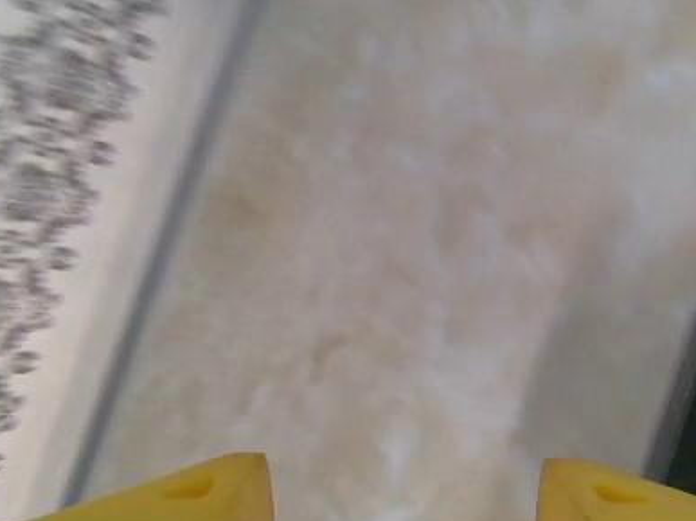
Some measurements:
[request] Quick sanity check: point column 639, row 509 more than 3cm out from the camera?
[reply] yes
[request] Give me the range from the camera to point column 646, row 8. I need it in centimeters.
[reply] about 25.7cm
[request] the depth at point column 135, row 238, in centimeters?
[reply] about 41.0cm
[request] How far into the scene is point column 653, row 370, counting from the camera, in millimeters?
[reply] about 239mm
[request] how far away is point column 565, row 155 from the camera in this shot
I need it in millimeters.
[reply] about 269mm
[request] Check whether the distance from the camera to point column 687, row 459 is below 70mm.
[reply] no
